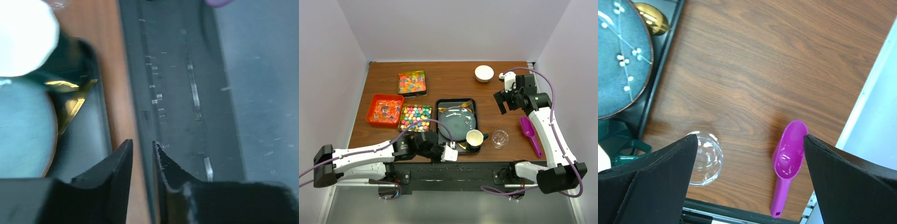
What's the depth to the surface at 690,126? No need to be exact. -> 34cm
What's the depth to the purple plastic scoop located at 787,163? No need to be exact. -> 38cm
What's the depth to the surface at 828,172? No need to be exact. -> 10cm
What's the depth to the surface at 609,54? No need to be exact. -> 29cm
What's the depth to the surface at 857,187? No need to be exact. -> 7cm
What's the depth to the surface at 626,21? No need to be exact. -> 28cm
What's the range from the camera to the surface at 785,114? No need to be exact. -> 38cm
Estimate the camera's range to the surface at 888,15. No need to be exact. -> 38cm
